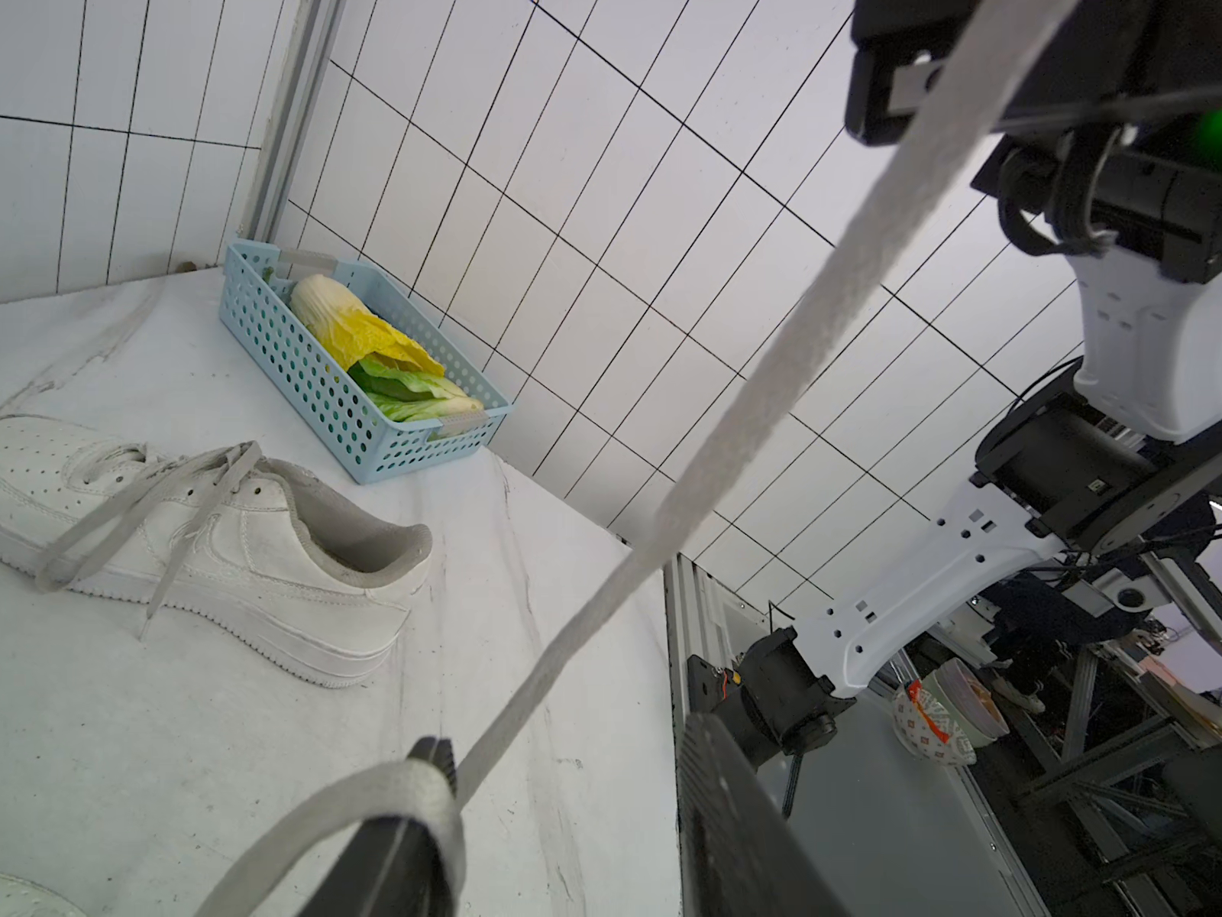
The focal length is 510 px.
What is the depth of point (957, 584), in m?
0.39
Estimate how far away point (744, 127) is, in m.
0.53
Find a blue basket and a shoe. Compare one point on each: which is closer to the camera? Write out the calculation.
Blue basket: pixel (378, 447), depth ≈ 46.9 cm
Shoe: pixel (220, 533), depth ≈ 29.2 cm
Comparison: 29.2 < 46.9
Closer to the camera: shoe
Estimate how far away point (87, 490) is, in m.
0.28
